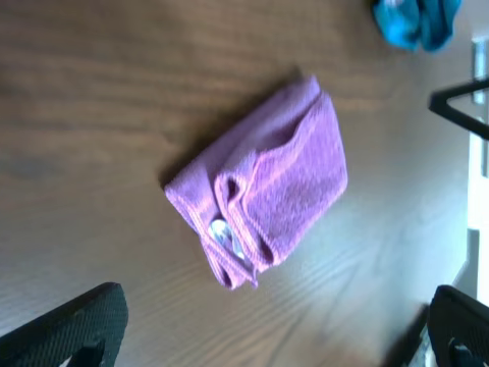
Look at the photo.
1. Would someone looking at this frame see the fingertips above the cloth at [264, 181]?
No.
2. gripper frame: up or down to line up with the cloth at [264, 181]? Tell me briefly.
Move the gripper down.
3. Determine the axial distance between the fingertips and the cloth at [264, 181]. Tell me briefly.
That'd be 13.2 cm.
